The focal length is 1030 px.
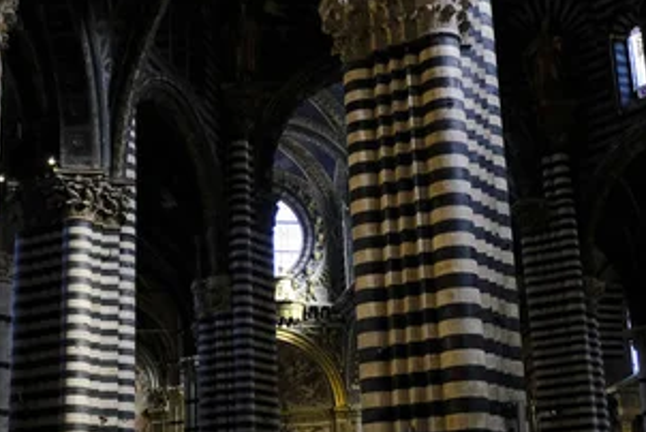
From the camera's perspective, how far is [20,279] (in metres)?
21.2

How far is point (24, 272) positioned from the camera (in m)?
21.2

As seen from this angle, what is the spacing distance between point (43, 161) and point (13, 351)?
4.01 metres

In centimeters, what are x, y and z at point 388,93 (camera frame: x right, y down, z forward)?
(92, -172, 1465)

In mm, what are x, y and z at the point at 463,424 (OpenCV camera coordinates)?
(1729, 2572, 12531)

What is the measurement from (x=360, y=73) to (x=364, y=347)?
4.01m

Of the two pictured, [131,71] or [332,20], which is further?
[131,71]

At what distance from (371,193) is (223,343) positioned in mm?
12462

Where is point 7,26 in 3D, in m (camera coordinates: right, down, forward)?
(-4.83, -2.88, 16.13)

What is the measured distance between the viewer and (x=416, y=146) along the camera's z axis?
1410 centimetres

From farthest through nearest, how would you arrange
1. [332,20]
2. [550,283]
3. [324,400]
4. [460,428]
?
[324,400], [550,283], [332,20], [460,428]

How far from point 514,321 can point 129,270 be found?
10.4 metres

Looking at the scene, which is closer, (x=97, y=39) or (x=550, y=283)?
(x=97, y=39)

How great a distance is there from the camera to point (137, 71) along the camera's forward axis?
75.3ft

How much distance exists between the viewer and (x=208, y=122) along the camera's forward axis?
2713 cm

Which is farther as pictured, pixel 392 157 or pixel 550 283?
pixel 550 283

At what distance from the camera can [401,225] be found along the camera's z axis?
45.8 feet

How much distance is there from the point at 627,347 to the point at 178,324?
16.4m

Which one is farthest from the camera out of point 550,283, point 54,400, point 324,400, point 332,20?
point 324,400

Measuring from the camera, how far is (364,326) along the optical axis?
45.6ft

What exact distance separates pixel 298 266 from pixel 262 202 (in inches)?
348

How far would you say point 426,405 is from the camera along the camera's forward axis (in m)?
12.9

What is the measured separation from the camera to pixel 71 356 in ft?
65.1
